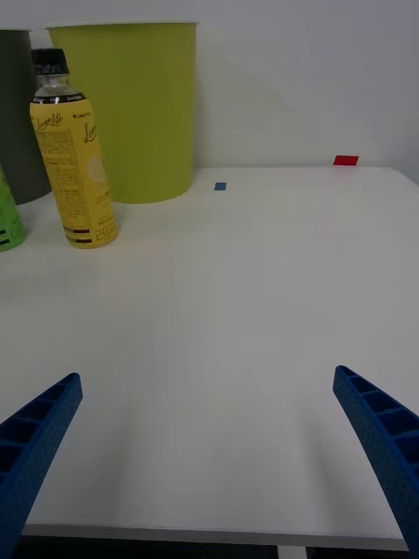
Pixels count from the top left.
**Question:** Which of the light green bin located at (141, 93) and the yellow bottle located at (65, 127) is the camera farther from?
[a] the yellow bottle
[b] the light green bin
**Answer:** [b]

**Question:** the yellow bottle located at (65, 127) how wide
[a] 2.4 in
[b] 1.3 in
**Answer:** [a]

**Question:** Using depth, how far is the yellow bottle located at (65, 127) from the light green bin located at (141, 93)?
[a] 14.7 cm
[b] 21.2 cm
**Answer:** [a]

